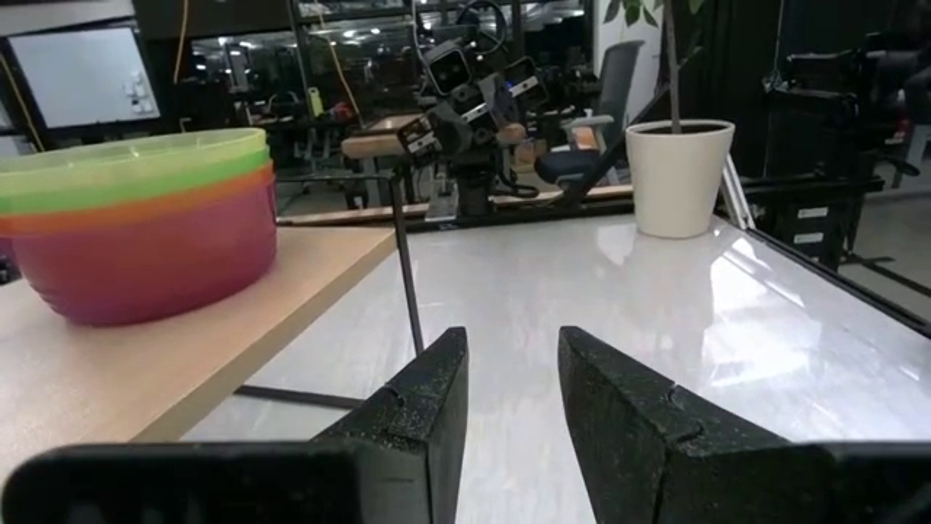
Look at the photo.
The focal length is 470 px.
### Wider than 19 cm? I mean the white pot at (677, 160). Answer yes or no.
no

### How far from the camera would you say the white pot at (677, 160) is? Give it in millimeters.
615 mm

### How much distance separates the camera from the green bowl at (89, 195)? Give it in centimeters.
18 cm

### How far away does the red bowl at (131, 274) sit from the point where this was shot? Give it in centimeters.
19 cm

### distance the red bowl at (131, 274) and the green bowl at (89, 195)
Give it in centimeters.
3 cm

